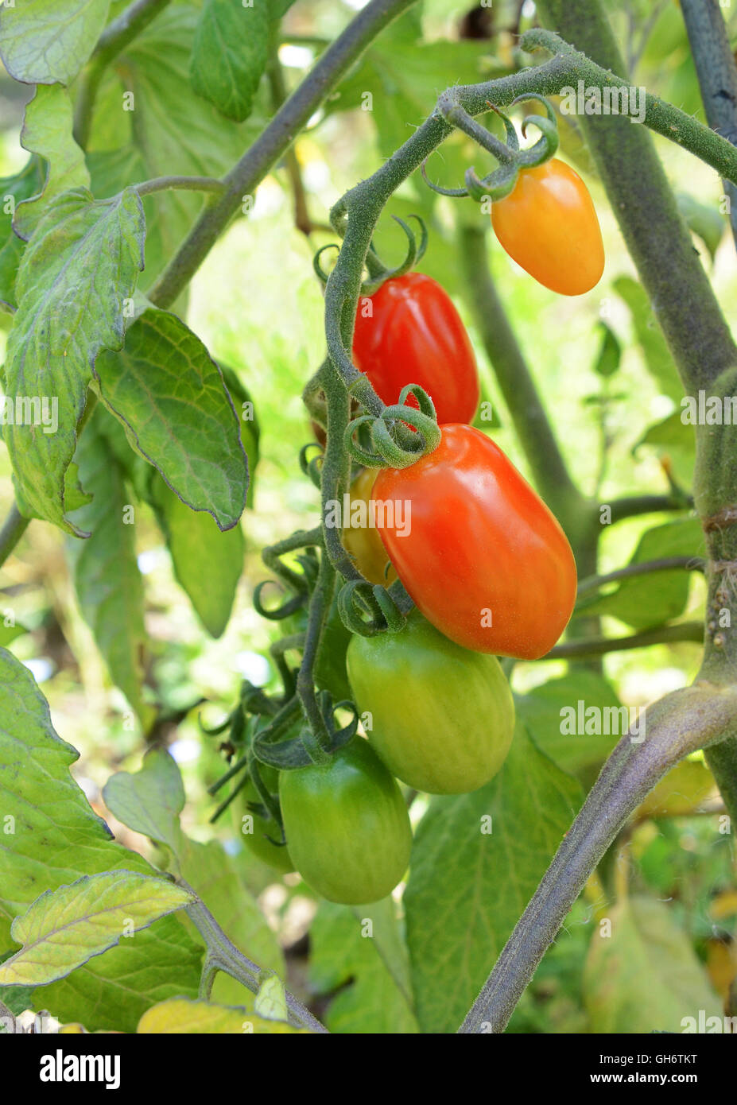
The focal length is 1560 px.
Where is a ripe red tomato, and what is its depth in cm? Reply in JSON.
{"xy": [479, 547], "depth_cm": 31.9}
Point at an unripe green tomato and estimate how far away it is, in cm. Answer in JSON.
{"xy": [433, 707], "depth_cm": 33.6}
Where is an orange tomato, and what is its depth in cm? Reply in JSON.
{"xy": [552, 228], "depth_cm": 31.3}
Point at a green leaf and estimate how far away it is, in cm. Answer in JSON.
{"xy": [110, 566], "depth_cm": 48.8}
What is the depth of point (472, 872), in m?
0.430
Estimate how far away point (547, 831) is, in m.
0.426
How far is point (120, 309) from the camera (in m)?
0.313
